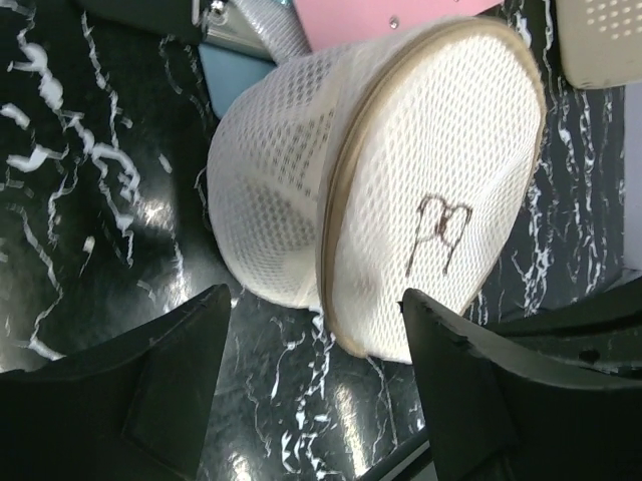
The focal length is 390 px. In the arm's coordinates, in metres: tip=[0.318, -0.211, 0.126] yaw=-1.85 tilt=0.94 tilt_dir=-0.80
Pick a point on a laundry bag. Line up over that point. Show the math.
Laundry bag: pixel (371, 169)
Spot straight below the gripper: (228, 264)
Gap right in the picture ≈ 0.011 m
Gap up in the picture ≈ 0.047 m
Picture right, in the arm's axes = (cos(yaw), sin(yaw)) = (cos(-1.85), sin(-1.85)) = (-0.276, -0.961)
Picture up, in the arm's axes = (-sin(yaw), cos(yaw)) = (0.961, -0.276)
Move = gap right × picture right + gap up × picture up = 0.011 × (-0.276, -0.961) + 0.047 × (0.961, -0.276) = (0.042, -0.024) m
Target = tip + move = (0.318, -0.211) + (0.042, -0.024) = (0.360, -0.235) m
Length of the move = √(0.042² + (-0.024)²) = 0.048 m
Lined up before moving (within 0.02 m)? 0.048 ≥ 0.02, so no
